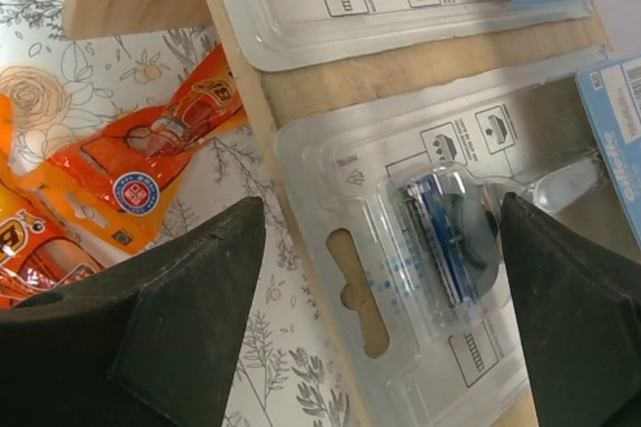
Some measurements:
need to line the fingers up with the orange snack packet at (x=26, y=256), which way, left or right?
left
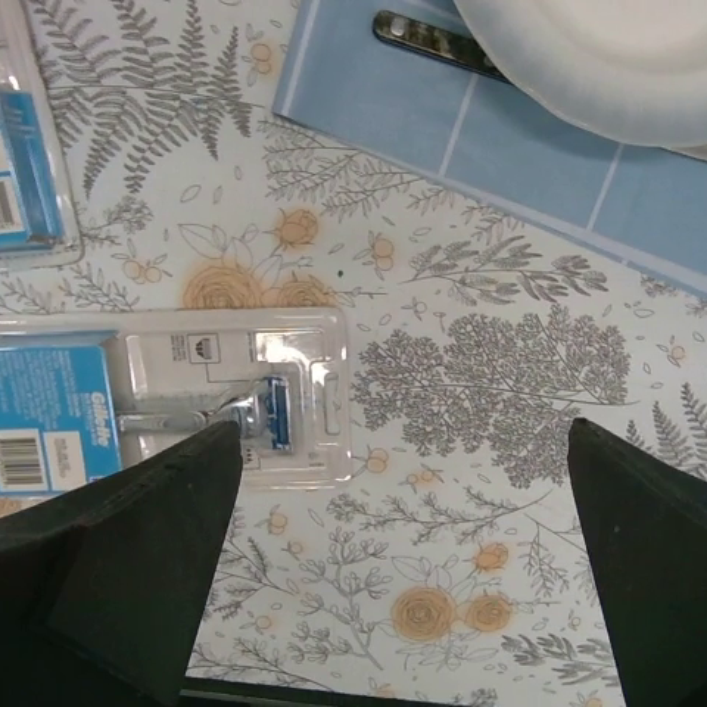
need to line the fingers up with the plate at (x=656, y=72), which way, left or right?
right
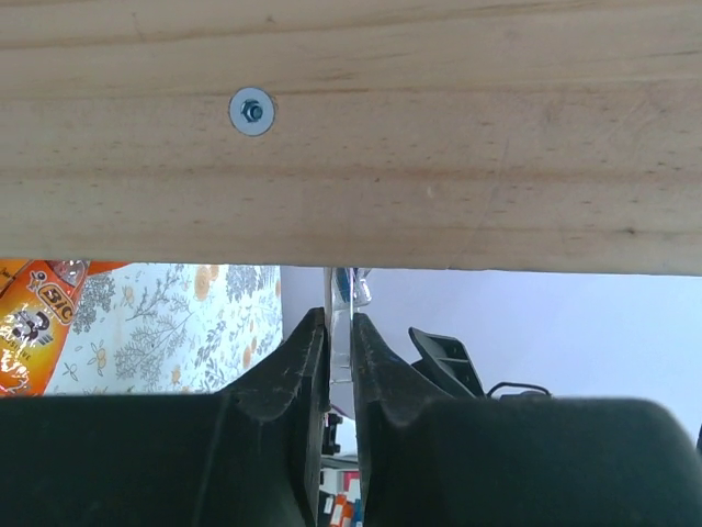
need to line the fingers up with the orange packet at (x=40, y=302), which way, left or right?
left
